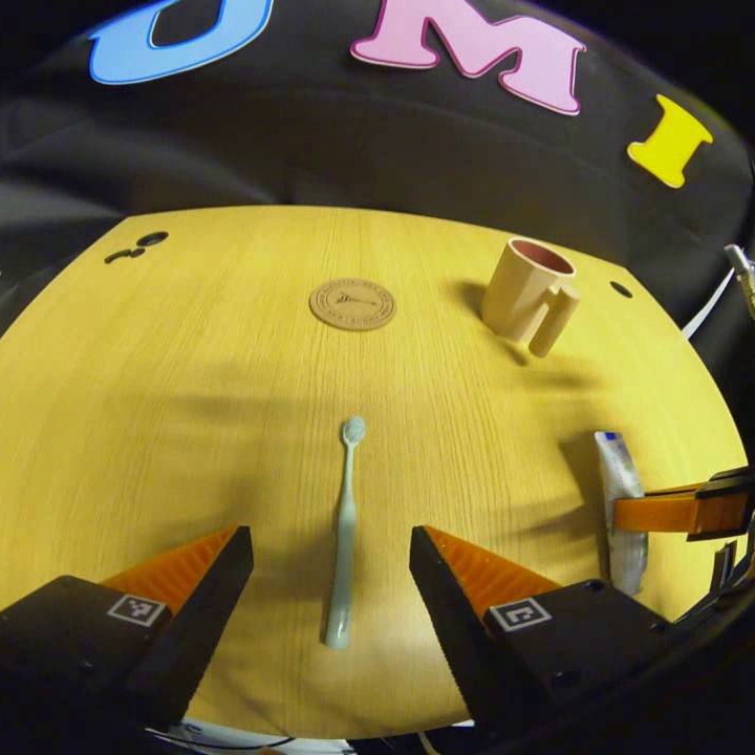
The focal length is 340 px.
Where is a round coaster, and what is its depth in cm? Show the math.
Location: (352, 304)
Edges: (308, 304), (395, 304)
Size in the image = 395 − 308 = 87 px
Physical size ≈ 9.4 cm
Distance = focal length × physical size ÷ size in the image = 340 × 9.4 ÷ 87 = 36.7 cm
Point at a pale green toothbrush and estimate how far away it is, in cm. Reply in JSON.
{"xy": [342, 535], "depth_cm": 18.5}
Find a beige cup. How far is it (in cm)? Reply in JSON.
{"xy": [524, 296], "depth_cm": 27.9}
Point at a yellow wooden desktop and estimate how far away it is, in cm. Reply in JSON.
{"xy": [170, 398], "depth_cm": 24.5}
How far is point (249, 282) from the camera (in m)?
0.364
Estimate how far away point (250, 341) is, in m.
0.298
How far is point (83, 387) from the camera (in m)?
0.239
